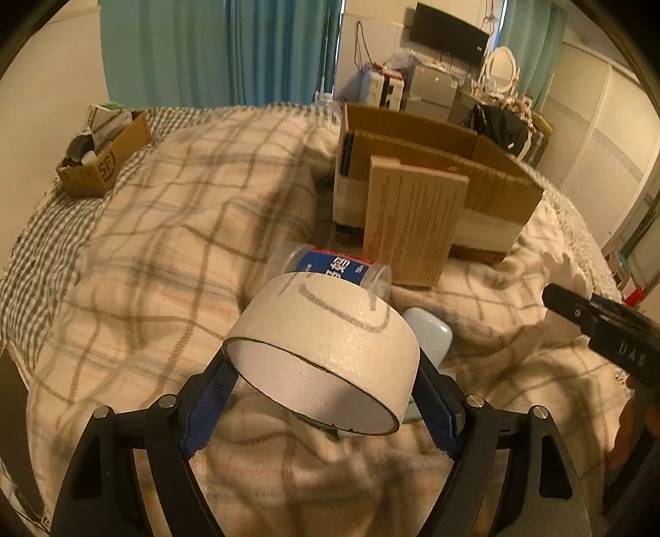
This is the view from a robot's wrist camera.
Prompt: How far is pixel (x=507, y=247) from me, looking through this camera?
Response: approx. 232 mm

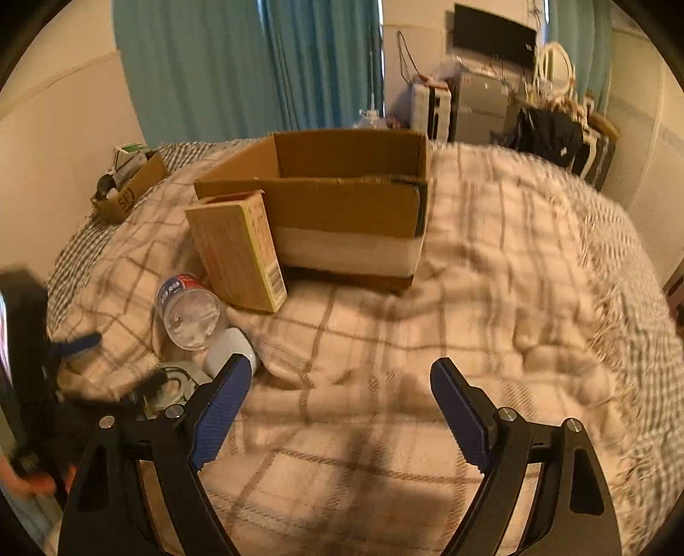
Prompt: How far is pixel (x=526, y=416) from me, looking through this camera?
Response: approx. 123 mm

